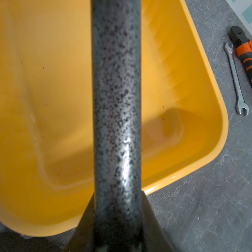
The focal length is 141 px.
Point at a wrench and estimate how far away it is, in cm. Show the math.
Position in the image: (236, 76)
Edges: (225, 43), (244, 115)
Span in pixels = √((244 - 225)² + (115 - 43)²) = 74 px
Actual span ≈ 13.6 cm
Distance = focal length · actual span / span in pixels = 141 · 13.6 / 74 = 25.9 cm
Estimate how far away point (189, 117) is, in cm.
21.3
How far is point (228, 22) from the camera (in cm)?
29.3
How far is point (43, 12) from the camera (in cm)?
21.7
